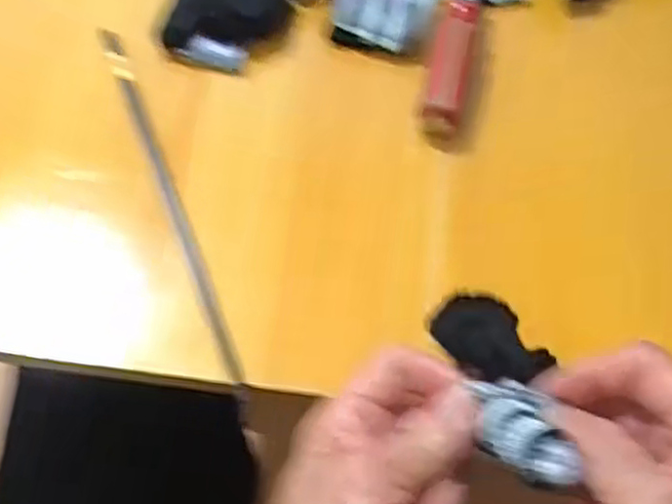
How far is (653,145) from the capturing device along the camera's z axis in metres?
0.426

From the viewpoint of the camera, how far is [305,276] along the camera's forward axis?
1.208 feet

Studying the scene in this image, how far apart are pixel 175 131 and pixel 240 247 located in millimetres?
84

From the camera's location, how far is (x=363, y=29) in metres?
0.434

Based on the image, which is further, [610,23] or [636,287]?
[610,23]

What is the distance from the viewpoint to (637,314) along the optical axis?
14.74 inches

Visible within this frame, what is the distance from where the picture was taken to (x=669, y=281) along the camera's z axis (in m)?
0.381

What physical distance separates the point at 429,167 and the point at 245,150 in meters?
0.101

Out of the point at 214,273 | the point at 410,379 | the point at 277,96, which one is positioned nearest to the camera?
the point at 410,379

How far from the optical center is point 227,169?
39.8 centimetres

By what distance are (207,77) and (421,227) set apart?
156mm

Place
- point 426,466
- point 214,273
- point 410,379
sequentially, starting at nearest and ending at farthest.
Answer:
point 426,466 → point 410,379 → point 214,273

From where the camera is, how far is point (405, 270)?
37.1cm

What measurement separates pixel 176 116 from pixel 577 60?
244 mm

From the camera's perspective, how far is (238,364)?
338 mm

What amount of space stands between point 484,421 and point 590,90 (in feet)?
0.836

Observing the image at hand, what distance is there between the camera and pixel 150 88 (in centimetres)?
42.0

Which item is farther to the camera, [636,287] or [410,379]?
[636,287]

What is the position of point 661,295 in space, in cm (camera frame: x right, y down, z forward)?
(16.7, 2.3, 37.9)

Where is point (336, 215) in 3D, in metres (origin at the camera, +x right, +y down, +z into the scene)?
(0.001, -0.018, 0.380)

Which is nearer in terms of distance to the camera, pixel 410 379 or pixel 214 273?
pixel 410 379

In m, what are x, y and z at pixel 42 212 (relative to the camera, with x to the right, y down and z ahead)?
(-0.171, -0.023, 0.439)

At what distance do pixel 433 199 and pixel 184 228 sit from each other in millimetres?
126
